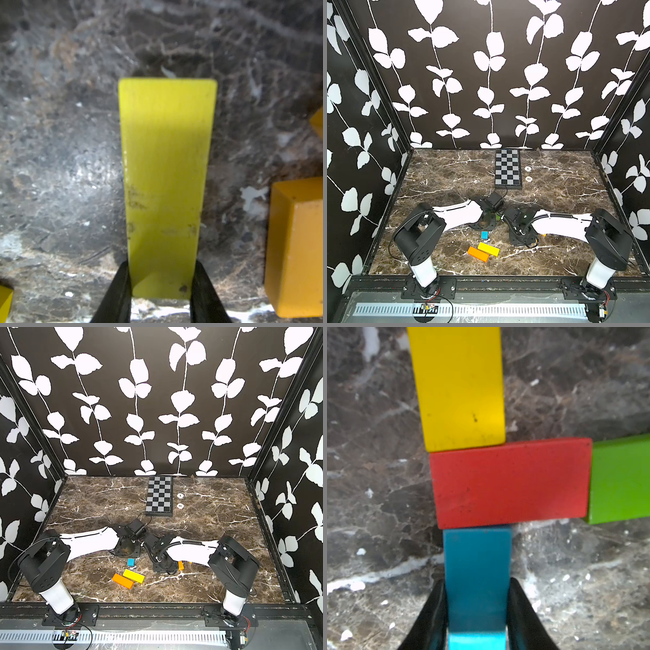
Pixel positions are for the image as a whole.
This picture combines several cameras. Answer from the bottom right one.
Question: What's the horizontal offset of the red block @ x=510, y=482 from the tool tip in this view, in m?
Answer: Right: 0.014 meters.

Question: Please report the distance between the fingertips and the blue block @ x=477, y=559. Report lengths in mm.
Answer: 28 millimeters.

